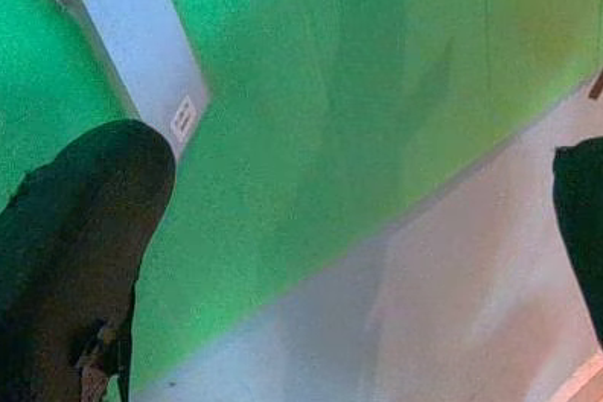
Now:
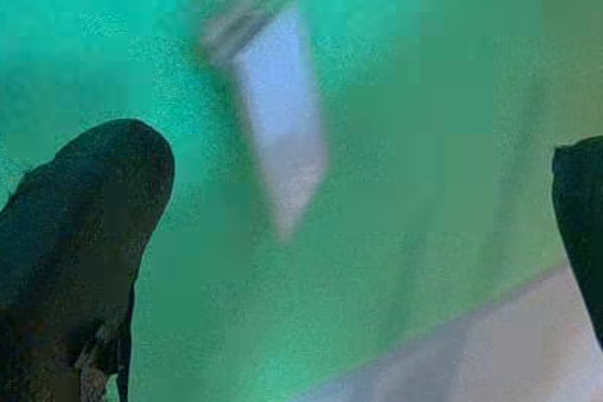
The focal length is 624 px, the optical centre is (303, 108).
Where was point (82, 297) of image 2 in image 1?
on the gripper
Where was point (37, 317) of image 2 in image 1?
on the gripper
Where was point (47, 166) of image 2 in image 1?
on the gripper
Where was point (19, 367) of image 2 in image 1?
on the gripper
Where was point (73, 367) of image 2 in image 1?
on the gripper
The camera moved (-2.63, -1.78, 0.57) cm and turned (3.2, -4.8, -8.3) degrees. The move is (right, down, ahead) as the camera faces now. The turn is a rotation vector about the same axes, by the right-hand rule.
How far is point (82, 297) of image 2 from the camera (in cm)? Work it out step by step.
Match in image 1: it moves with the camera, so can't triangulate
Estimated depth ≈ 6.9 cm
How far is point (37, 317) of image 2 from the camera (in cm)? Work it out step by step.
Match in image 1: it moves with the camera, so can't triangulate
Estimated depth ≈ 6.1 cm
